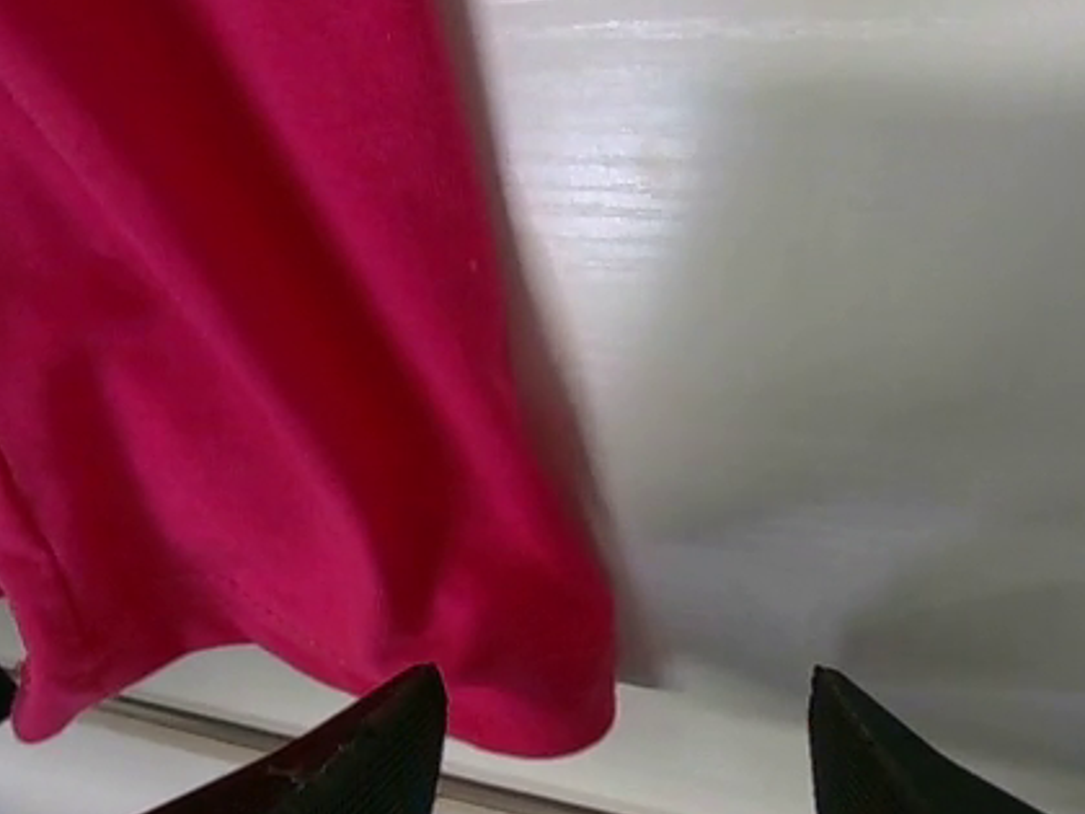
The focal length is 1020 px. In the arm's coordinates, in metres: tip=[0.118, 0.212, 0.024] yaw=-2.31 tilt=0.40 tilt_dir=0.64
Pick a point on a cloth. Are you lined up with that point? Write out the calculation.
Cloth: pixel (166, 381)
Where the gripper would land: (666, 617)
Offset right in the picture ≈ -0.070 m
Offset up in the picture ≈ 0.036 m
Picture right, in the arm's axes = (cos(yaw), sin(yaw)) = (cos(-2.31), sin(-2.31)) = (-0.674, -0.739)
Picture up, in the arm's axes = (-sin(yaw), cos(yaw)) = (0.739, -0.674)
Move = offset right × picture right + offset up × picture up = -0.070 × (-0.674, -0.739) + 0.036 × (0.739, -0.674) = (0.074, 0.027) m
Goal = tip + move = (0.118, 0.212) + (0.074, 0.027) = (0.192, 0.239) m
Distance to move = √(0.074² + 0.027²) = 0.079 m
Lined up (within 0.02 m)? 0.079 ≥ 0.02, so no
